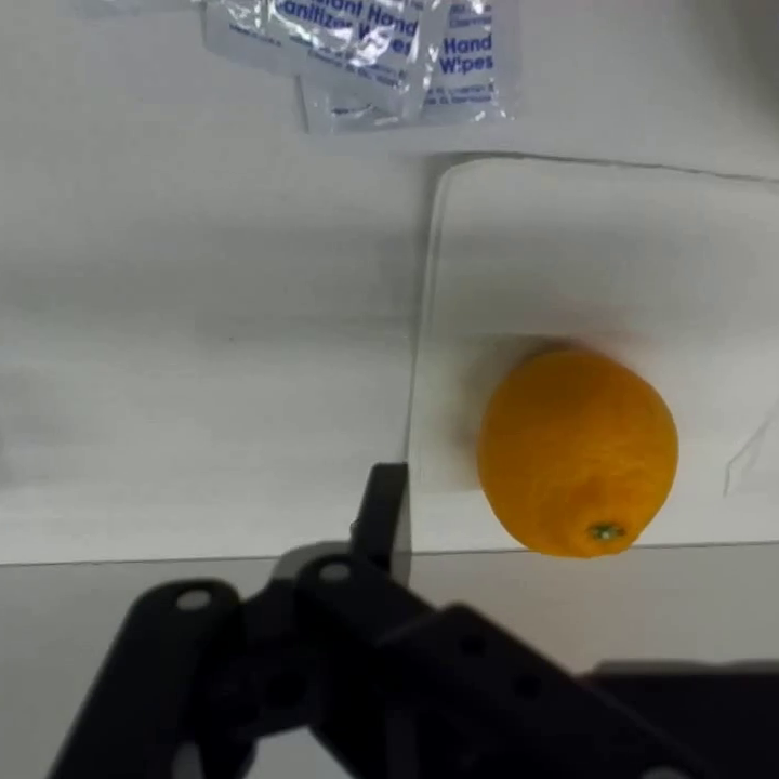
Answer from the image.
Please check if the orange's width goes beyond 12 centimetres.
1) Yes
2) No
2) No
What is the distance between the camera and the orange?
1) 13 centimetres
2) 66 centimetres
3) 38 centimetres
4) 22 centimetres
4) 22 centimetres
